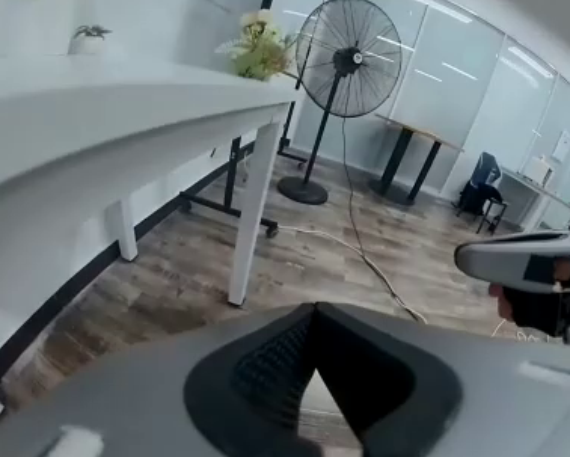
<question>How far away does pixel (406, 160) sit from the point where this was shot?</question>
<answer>approx. 2.65 m</answer>
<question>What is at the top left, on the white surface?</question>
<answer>A small potted plant</answer>
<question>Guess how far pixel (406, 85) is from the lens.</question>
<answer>approx. 2.17 m</answer>
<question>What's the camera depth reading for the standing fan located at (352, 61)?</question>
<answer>approx. 1.19 m</answer>
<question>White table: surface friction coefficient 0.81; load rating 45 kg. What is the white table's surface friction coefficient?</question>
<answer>0.81</answer>
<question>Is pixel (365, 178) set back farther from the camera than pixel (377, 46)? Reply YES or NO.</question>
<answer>YES</answer>
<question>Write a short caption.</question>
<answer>A gripper's view of a bright office with a white table, a large fan and a wood-look floor.</answer>
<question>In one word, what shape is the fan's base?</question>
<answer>Round</answer>
